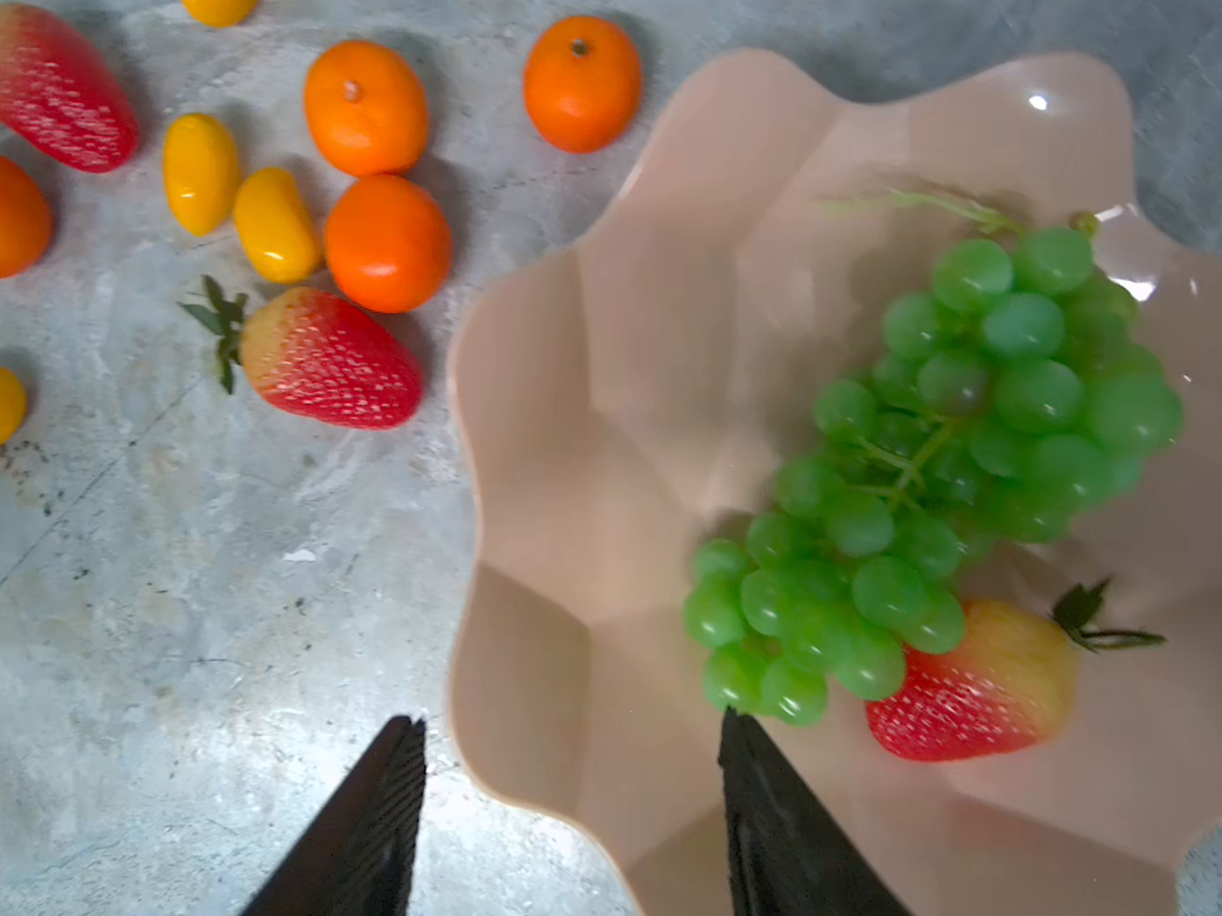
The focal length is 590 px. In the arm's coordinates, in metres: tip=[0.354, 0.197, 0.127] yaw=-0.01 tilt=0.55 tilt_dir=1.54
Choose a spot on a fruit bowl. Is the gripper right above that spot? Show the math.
Fruit bowl: at (639, 366)
Spot straight below the gripper: (557, 620)
Offset right in the image ≈ 0.026 m
Offset up in the image ≈ 0.074 m
Image right, in the arm's axes = (cos(yaw), sin(yaw)) = (cos(-0.01), sin(-0.01)) = (1.000, -0.010)
Image up, in the arm's axes = (-sin(yaw), cos(yaw)) = (0.010, 1.000)
Move = offset right × image right + offset up × image up = 0.026 × (1.000, -0.010) + 0.074 × (0.010, 1.000) = (0.027, 0.074) m
Target = tip + move = (0.354, 0.197) + (0.027, 0.074) = (0.381, 0.271) m
Distance to move = √(0.027² + 0.074²) = 0.079 m
Lined up (within 0.02 m)? 0.079 ≥ 0.02, so no
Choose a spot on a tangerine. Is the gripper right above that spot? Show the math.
Tangerine: at (388, 231)
Spot straight below the gripper: (557, 620)
Offset right in the image ≈ -0.057 m
Offset up in the image ≈ 0.114 m
Image right, in the arm's axes = (cos(yaw), sin(yaw)) = (cos(-0.01), sin(-0.01)) = (1.000, -0.010)
Image up, in the arm's axes = (-sin(yaw), cos(yaw)) = (0.010, 1.000)
Move = offset right × image right + offset up × image up = -0.057 × (1.000, -0.010) + 0.114 × (0.010, 1.000) = (-0.056, 0.115) m
Target = tip + move = (0.354, 0.197) + (-0.056, 0.115) = (0.298, 0.312) m
Distance to move = √((-0.056)² + 0.115²) = 0.128 m
Lined up (within 0.02 m)? 0.128 ≥ 0.02, so no
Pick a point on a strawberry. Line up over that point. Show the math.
Strawberry: at (984, 698)
Spot straight below the gripper: (557, 620)
Offset right in the image ≈ 0.122 m
Offset up in the image ≈ -0.019 m
Image right, in the arm's axes = (cos(yaw), sin(yaw)) = (cos(-0.01), sin(-0.01)) = (1.000, -0.010)
Image up, in the arm's axes = (-sin(yaw), cos(yaw)) = (0.010, 1.000)
Move = offset right × image right + offset up × image up = 0.122 × (1.000, -0.010) + (-0.019) × (0.010, 1.000) = (0.122, -0.020) m
Target = tip + move = (0.354, 0.197) + (0.122, -0.020) = (0.476, 0.177) m
Distance to move = √(0.122² + (-0.020)²) = 0.124 m
Already lined up (within 0.02 m)? 0.124 ≥ 0.02, so no
